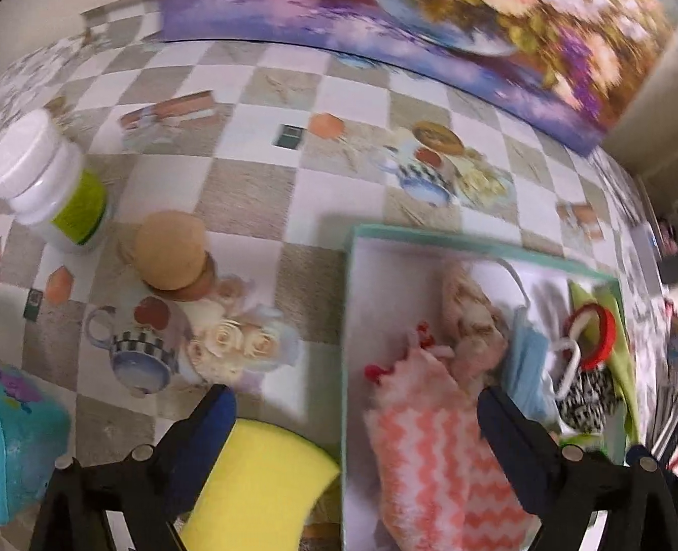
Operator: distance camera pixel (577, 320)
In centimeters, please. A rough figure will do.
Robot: Depth: 21 centimeters.
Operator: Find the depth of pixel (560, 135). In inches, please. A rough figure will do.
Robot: Close to 12 inches.
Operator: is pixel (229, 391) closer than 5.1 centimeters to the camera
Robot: no
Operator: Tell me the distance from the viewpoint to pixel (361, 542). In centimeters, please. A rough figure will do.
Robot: It's 14 centimeters away.
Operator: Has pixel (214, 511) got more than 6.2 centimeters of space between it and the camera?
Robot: yes
